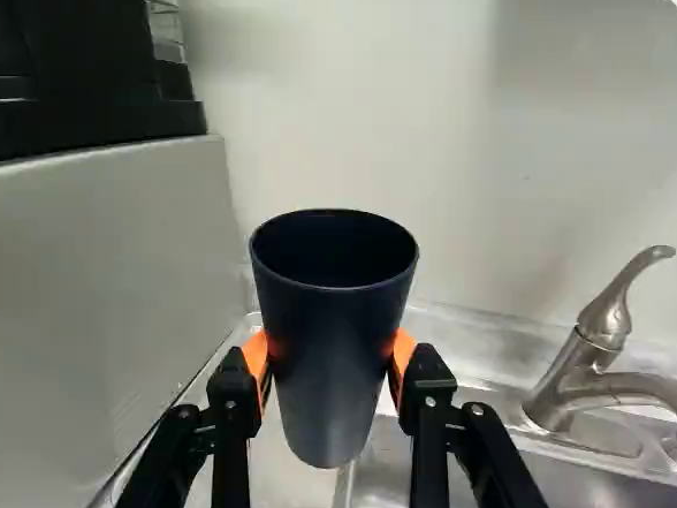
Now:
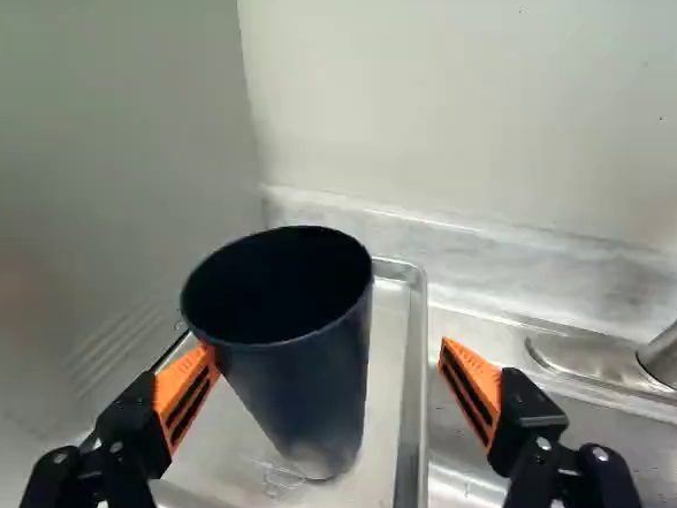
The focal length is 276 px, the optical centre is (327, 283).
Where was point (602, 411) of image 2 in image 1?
hidden
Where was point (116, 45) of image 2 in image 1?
[152, 220]
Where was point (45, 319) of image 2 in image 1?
[93, 395]
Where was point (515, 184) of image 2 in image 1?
[428, 275]
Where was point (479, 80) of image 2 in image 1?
[394, 210]
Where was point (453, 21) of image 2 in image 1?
[373, 176]
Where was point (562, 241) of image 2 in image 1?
[465, 315]
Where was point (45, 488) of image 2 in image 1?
on the gripper
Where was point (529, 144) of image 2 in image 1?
[432, 250]
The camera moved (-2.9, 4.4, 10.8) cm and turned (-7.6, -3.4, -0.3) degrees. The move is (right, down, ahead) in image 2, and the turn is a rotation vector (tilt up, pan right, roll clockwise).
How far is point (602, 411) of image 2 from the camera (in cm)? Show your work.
Match in image 1: hidden, so can't triangulate
Depth ≈ 26.9 cm
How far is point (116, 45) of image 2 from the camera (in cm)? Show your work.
Match in image 1: (152, 220)
Lens distortion: too large to triangulate
Depth ≈ 16.0 cm
